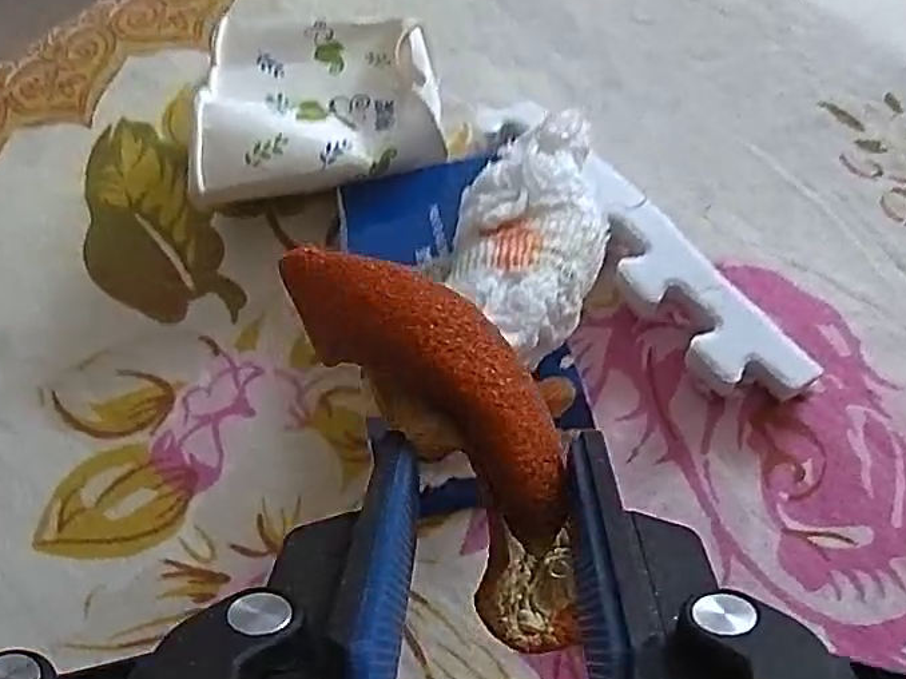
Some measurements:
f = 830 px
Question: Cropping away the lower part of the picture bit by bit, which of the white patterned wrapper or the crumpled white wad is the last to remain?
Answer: the white patterned wrapper

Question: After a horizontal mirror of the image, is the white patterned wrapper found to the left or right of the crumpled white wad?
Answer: right

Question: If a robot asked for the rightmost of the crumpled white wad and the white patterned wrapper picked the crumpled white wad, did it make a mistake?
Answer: no

